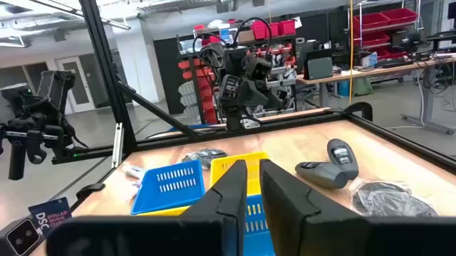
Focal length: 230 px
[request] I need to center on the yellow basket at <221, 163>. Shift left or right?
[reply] My answer: left.
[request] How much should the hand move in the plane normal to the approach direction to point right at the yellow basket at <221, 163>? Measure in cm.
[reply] It's 2.9 cm to the left and 18.0 cm down in the gripper's frame.
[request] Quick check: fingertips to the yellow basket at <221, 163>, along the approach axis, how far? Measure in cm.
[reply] About 33.0 cm.
